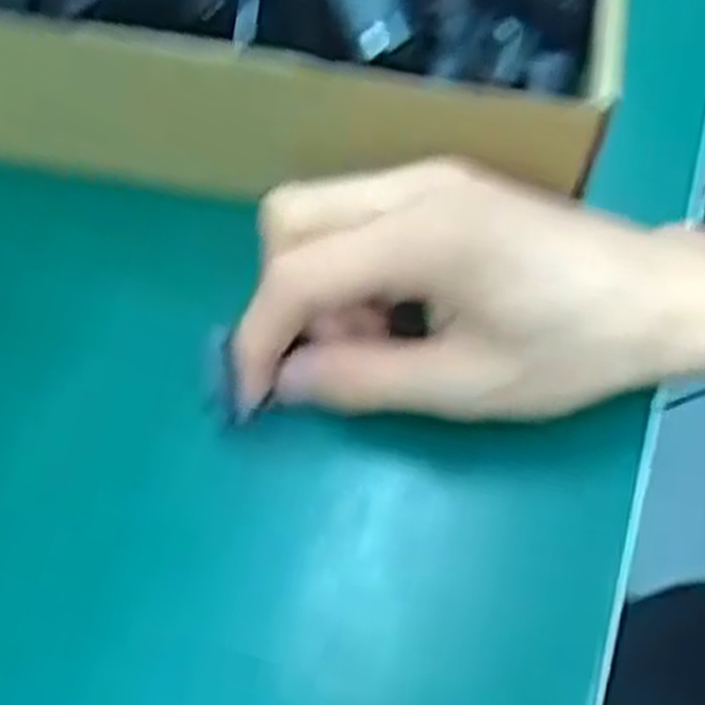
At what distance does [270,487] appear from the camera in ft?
1.414

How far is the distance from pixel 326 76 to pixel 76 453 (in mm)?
199

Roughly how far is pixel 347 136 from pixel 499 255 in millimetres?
67

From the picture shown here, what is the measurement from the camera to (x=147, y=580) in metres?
0.436

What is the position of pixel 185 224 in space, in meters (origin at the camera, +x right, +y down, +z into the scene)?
(-0.062, -0.047, 0.387)

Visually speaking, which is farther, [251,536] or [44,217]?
[251,536]

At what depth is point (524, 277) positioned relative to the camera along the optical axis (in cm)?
29.9

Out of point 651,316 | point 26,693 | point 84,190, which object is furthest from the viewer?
point 26,693

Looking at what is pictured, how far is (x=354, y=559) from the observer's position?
434 millimetres

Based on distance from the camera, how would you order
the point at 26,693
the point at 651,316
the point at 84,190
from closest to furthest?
the point at 651,316
the point at 84,190
the point at 26,693

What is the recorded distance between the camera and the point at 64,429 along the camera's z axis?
0.428 meters

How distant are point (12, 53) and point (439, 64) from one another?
0.140 metres

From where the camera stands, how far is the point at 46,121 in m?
0.360

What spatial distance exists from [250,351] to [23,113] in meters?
0.125

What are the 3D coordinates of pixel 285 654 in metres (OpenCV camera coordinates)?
(-0.027, 0.119, 0.436)

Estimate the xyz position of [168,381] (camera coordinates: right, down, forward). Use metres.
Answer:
(-0.073, 0.011, 0.423)

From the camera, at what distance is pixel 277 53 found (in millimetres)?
313

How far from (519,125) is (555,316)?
0.201ft

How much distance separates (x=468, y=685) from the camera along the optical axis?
0.424 meters

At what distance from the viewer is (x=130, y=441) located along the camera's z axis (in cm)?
43.0

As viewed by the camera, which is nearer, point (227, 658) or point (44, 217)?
point (44, 217)

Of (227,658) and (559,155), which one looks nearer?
(559,155)

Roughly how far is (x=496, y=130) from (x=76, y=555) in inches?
9.57
